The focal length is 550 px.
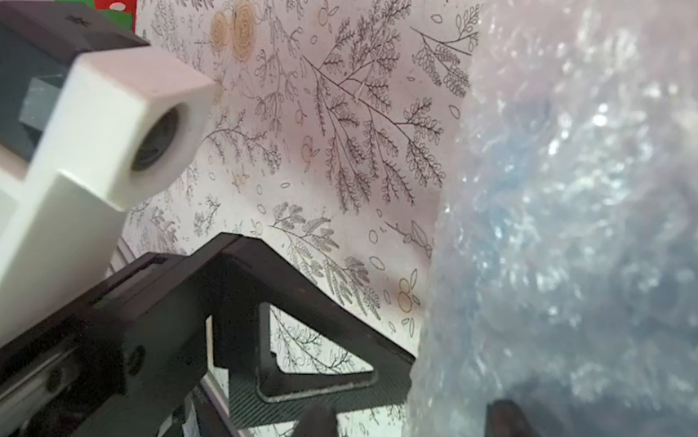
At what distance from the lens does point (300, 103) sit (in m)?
0.306

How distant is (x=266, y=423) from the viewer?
0.205 meters

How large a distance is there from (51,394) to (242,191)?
0.234 meters

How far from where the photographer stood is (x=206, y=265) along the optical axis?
0.606 feet

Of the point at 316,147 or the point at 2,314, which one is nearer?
the point at 2,314

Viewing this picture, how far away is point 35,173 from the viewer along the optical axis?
123mm

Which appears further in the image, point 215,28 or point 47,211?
point 215,28

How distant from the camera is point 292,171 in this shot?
12.59 inches

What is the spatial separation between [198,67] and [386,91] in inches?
9.03

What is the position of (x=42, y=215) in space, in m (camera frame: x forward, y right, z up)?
(0.128, -0.066, 0.002)

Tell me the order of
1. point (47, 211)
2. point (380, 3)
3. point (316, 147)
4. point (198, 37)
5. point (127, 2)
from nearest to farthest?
1. point (47, 211)
2. point (380, 3)
3. point (316, 147)
4. point (198, 37)
5. point (127, 2)

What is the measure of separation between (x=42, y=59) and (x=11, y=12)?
0.012m

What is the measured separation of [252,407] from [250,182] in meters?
0.183

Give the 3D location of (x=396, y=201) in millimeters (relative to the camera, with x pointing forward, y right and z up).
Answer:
(245, 22, 9)

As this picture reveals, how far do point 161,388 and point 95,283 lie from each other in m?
0.035

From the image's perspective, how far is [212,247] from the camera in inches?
7.60

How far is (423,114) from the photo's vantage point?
0.742ft

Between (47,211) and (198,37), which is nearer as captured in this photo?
(47,211)

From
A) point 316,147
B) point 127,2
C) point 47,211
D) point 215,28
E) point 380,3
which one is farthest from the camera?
point 127,2

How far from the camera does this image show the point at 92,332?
155 mm

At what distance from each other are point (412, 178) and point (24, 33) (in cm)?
15.2

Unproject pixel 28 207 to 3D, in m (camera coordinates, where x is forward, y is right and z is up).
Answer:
(0.126, -0.068, 0.004)

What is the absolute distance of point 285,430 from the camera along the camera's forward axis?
348 millimetres
